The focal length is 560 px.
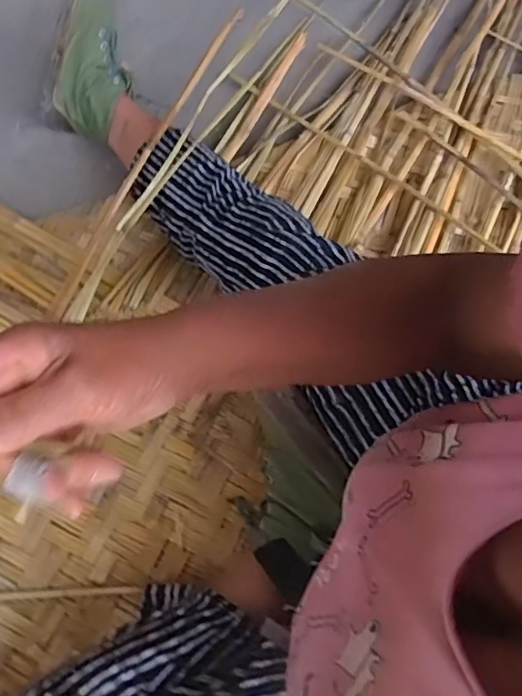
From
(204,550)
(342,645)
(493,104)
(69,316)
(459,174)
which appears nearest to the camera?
(342,645)

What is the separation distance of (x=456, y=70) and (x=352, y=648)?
0.83 meters

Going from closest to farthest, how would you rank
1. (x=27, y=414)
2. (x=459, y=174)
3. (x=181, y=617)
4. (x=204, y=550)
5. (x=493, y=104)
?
(x=27, y=414) → (x=181, y=617) → (x=204, y=550) → (x=459, y=174) → (x=493, y=104)

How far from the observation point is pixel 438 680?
0.881ft

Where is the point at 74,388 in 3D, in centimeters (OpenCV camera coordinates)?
(-8.5, 1.8, 25.3)

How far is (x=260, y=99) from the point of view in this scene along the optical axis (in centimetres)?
85.2

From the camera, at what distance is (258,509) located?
2.009 feet

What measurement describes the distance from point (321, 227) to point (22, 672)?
59.7 cm

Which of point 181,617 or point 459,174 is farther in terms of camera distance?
point 459,174

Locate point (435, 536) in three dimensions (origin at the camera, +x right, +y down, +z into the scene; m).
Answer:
(0.092, 0.099, 0.315)

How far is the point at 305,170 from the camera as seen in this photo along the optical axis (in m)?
0.79

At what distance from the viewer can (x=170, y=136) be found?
71.1 centimetres

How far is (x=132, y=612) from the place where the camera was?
56.9 cm

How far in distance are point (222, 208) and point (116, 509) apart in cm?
35.0

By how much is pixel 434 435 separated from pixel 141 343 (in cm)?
19.3

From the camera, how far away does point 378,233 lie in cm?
76.2

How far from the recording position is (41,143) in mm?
819

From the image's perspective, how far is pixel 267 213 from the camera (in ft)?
2.01

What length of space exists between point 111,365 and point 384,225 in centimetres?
57.9

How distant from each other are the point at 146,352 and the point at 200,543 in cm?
37.7

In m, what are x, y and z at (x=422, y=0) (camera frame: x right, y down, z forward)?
(0.285, -0.620, 0.972)

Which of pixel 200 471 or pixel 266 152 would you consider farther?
pixel 266 152

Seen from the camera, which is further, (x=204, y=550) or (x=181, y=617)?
(x=204, y=550)
